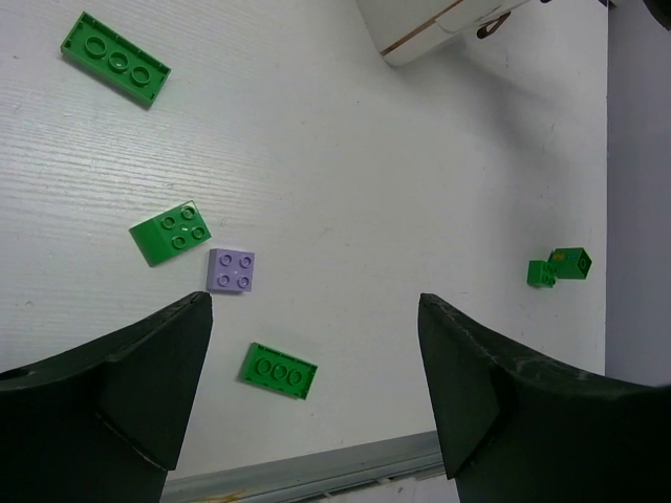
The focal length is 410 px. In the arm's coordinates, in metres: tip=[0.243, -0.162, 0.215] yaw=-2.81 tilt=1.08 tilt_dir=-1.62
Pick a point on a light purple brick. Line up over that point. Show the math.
Light purple brick: pixel (232, 266)
Where the gripper would land: (174, 293)
Error right in the picture ≈ 0.039 m
Error up in the picture ≈ 0.020 m
Picture right, in the arm's axes = (cos(yaw), sin(yaw)) = (cos(-2.81), sin(-2.81)) = (-0.946, -0.326)
Picture up, in the arm's axes = (-sin(yaw), cos(yaw)) = (0.326, -0.946)
Move = error right × picture right + error up × picture up = 0.039 × (-0.946, -0.326) + 0.020 × (0.326, -0.946) = (-0.030, -0.032) m
Goal = tip + move = (0.243, -0.162) + (-0.030, -0.032) = (0.213, -0.194) m
Length of the move = √((-0.030)² + (-0.032)²) = 0.044 m
Lined up to begin with (within 0.02 m)? 0.044 ≥ 0.02, so no
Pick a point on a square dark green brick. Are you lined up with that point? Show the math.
Square dark green brick: pixel (178, 230)
Where the gripper would land: (174, 293)
Error right in the picture ≈ -0.003 m
Error up in the picture ≈ 0.047 m
Picture right, in the arm's axes = (cos(yaw), sin(yaw)) = (cos(-2.81), sin(-2.81)) = (-0.946, -0.326)
Picture up, in the arm's axes = (-sin(yaw), cos(yaw)) = (0.326, -0.946)
Move = error right × picture right + error up × picture up = -0.003 × (-0.946, -0.326) + 0.047 × (0.326, -0.946) = (0.018, -0.043) m
Goal = tip + move = (0.243, -0.162) + (0.018, -0.043) = (0.261, -0.205) m
Length of the move = √(0.018² + (-0.043)²) = 0.047 m
Lined up (within 0.02 m)? 0.047 ≥ 0.02, so no
